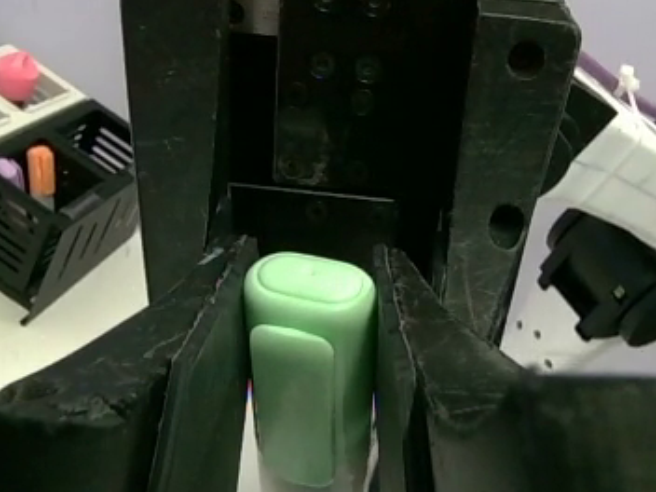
Determine whether pixel x=593, y=166 or pixel x=608, y=315 is closer to the camera.
=> pixel x=593, y=166
Estimate the camera's range to pixel x=360, y=382. (Unit: mm) A rough figure will do. Leave out the unit.
=> 127
Who is nearer to the camera, pixel x=38, y=353 or pixel x=293, y=41?
=> pixel x=293, y=41
which is deeper pixel x=293, y=265 or pixel x=101, y=394
=> pixel x=293, y=265
